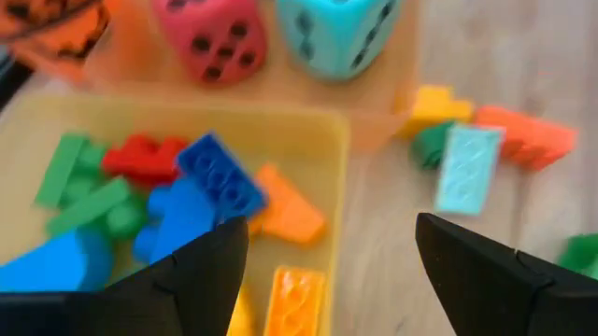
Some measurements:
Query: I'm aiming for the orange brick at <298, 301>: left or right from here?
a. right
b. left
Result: b
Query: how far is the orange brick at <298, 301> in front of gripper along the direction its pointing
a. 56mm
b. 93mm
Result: a
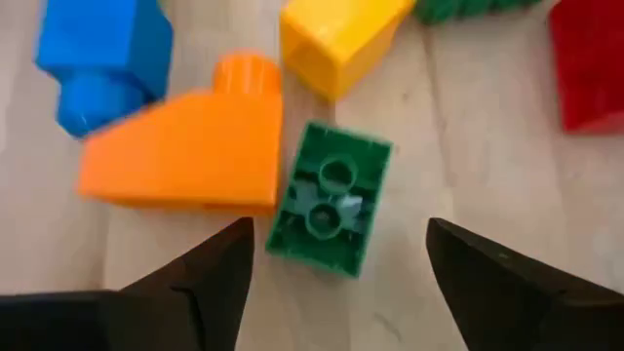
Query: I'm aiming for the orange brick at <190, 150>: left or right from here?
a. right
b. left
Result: b
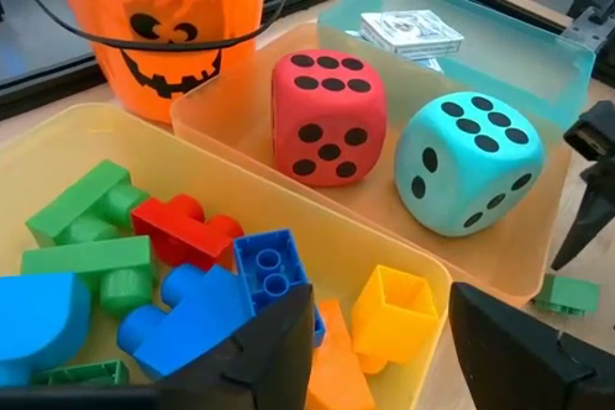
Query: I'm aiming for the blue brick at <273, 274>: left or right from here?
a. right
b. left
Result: b
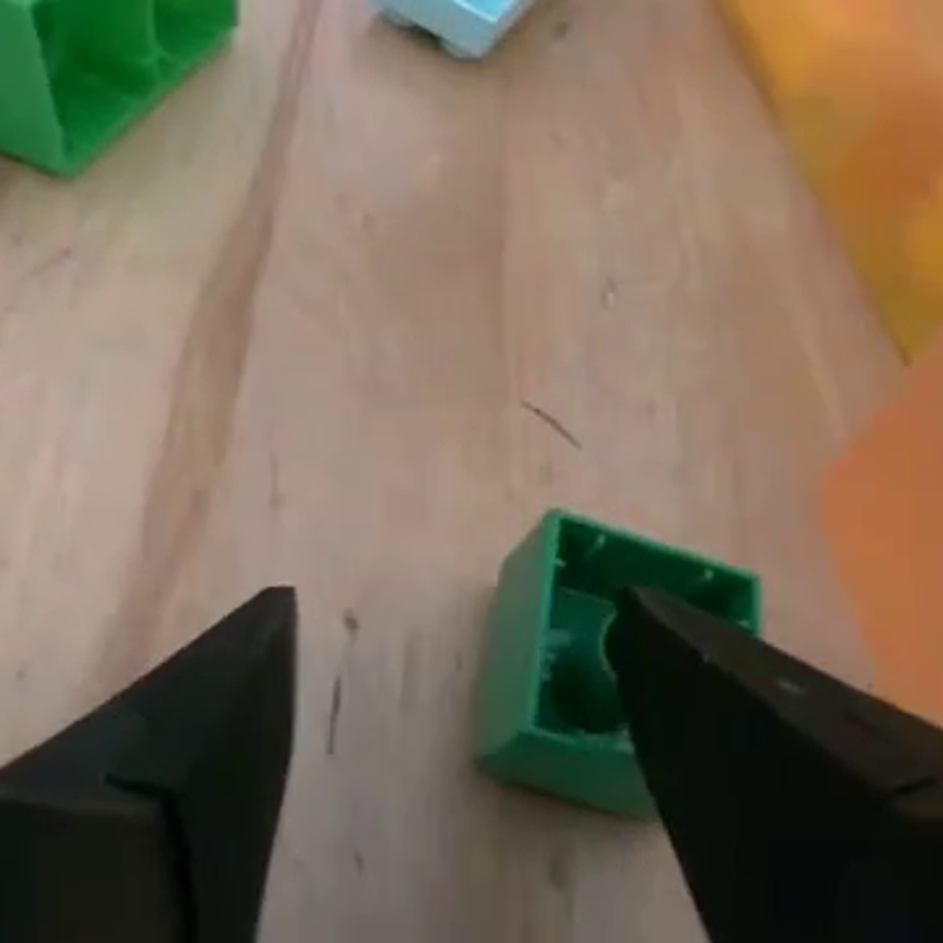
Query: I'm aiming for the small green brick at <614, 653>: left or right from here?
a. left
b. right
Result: b
